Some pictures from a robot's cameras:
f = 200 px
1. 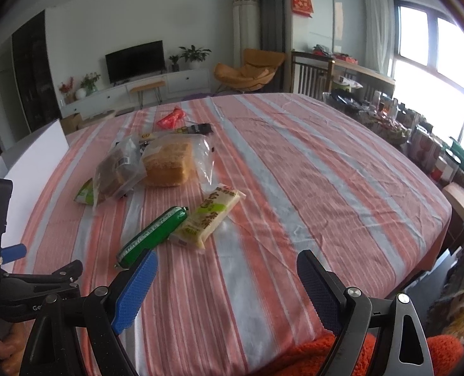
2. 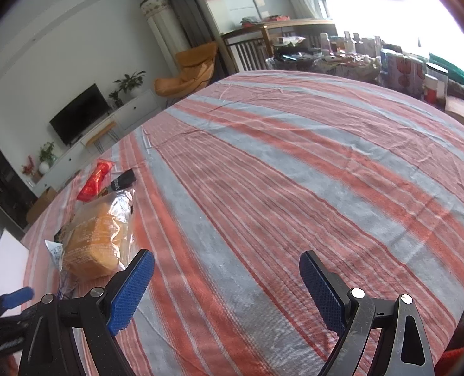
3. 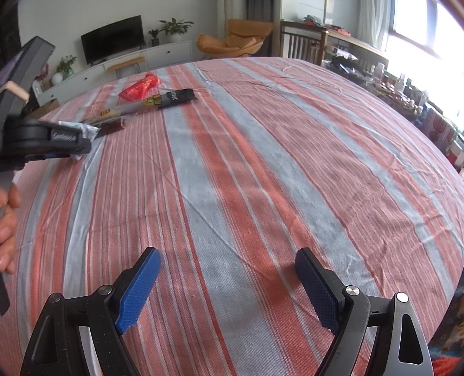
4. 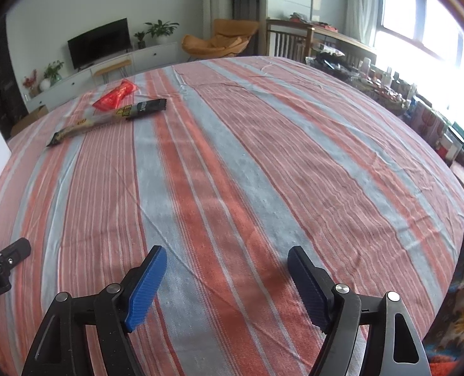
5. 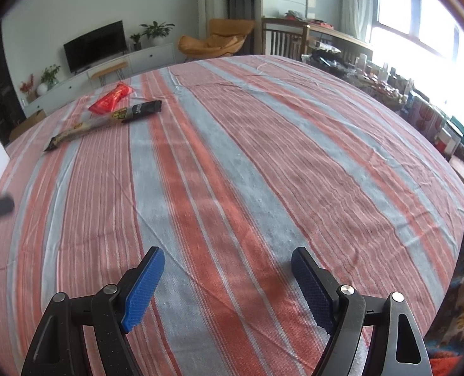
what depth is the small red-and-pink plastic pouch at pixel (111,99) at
about 270 mm
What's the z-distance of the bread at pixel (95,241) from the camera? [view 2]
about 145 mm
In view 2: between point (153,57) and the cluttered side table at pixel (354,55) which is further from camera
point (153,57)
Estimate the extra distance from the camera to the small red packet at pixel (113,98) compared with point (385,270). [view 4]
about 159 mm
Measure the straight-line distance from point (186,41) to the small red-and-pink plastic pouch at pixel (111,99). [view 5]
about 1894 mm
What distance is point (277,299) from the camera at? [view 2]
about 111 mm
